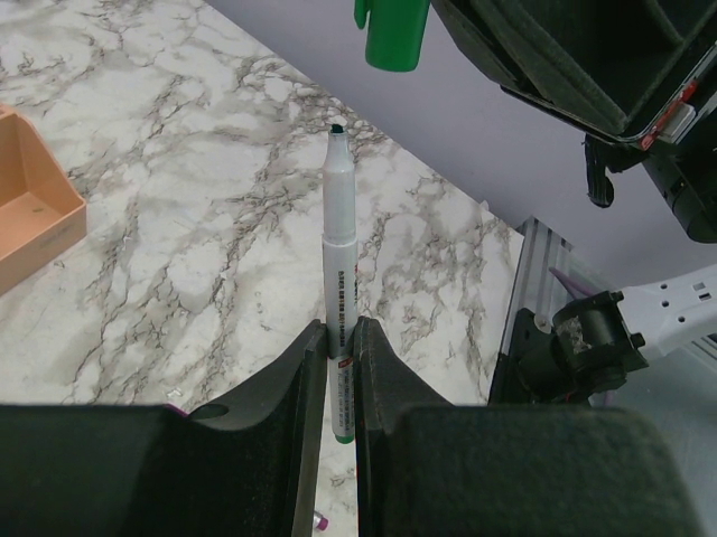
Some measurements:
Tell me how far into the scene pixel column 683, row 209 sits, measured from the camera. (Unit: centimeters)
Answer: About 23.1 centimeters.
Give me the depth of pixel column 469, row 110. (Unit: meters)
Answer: Maybe 0.644 meters.
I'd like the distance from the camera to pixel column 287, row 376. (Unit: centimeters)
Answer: Approximately 9.5 centimeters.
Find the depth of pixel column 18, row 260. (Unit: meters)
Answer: Maybe 0.318 meters.
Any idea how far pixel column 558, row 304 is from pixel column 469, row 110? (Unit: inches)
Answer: It's about 12.4 inches.
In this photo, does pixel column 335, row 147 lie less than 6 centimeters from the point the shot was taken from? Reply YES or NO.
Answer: NO
